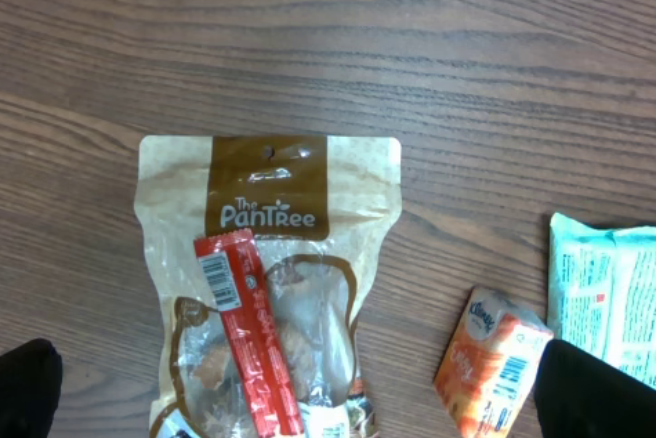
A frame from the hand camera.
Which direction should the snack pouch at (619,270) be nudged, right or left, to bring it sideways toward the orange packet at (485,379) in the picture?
left
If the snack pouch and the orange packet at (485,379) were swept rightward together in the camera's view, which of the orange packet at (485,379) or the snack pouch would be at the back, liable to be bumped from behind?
the orange packet
